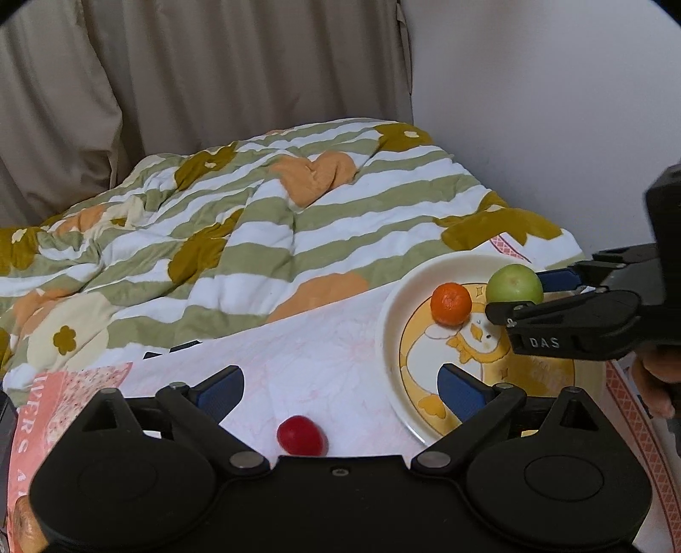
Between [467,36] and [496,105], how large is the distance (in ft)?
0.796

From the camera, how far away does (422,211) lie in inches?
26.18

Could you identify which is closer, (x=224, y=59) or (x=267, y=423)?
(x=267, y=423)

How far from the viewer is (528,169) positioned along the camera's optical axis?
715 millimetres

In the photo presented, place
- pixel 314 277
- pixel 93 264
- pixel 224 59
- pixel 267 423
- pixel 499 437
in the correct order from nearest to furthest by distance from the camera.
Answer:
pixel 499 437 < pixel 267 423 < pixel 314 277 < pixel 93 264 < pixel 224 59

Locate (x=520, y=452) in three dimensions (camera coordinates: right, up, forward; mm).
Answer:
(41, -35, 58)

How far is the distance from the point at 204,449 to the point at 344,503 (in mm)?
36

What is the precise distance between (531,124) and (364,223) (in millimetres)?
533

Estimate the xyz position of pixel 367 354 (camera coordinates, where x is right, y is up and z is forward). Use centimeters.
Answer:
(2.2, -4.9, 26.5)

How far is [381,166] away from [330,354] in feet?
2.175

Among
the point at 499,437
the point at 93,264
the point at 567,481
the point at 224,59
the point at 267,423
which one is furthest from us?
the point at 224,59

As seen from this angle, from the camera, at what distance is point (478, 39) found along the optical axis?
24.44 inches

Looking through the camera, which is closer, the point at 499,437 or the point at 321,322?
the point at 499,437

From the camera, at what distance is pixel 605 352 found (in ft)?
0.375

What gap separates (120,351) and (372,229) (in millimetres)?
566

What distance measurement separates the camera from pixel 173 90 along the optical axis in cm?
89.5

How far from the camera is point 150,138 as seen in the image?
971 mm

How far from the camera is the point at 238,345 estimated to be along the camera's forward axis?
0.986 feet

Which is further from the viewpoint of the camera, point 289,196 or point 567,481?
point 289,196

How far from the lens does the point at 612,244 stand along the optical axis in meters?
0.530

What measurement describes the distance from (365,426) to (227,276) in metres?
0.396

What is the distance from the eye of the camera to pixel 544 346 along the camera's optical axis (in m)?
0.150

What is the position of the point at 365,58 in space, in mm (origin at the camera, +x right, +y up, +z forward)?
(100, 974, 1032)
